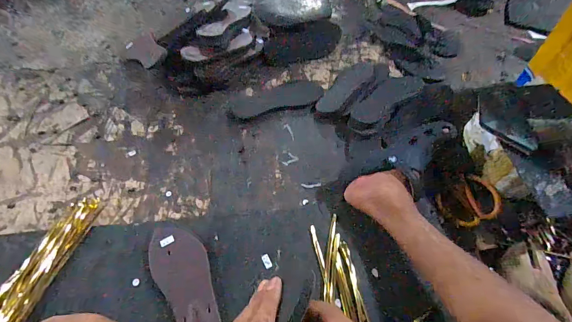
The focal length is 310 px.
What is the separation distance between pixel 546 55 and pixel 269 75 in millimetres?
654

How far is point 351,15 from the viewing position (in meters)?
0.979

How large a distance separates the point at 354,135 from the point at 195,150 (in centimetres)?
36.5

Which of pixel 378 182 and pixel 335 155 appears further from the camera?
pixel 335 155

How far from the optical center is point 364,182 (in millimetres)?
588

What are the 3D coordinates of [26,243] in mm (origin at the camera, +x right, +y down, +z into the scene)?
(-520, 165, 612)

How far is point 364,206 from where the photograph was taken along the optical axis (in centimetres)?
58.5

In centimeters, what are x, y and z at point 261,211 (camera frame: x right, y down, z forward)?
(-5.0, 10.4, 62.4)

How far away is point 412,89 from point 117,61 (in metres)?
0.782

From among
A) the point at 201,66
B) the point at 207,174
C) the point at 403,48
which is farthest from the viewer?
the point at 403,48

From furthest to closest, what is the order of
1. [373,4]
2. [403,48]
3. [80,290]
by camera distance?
[373,4]
[403,48]
[80,290]

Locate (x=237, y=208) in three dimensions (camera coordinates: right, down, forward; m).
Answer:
(-0.099, 0.098, 0.627)

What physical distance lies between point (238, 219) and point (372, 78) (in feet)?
1.623

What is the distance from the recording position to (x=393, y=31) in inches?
37.08

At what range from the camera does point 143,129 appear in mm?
750

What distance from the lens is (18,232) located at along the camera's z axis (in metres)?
0.621

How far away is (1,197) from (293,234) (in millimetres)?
616

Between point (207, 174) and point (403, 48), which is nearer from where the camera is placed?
point (207, 174)

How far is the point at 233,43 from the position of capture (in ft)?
2.720

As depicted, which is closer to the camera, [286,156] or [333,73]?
[286,156]

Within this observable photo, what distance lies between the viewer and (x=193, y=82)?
78.4 centimetres

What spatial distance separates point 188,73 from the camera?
78.7 centimetres

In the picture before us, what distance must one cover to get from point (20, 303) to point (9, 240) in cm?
14.9
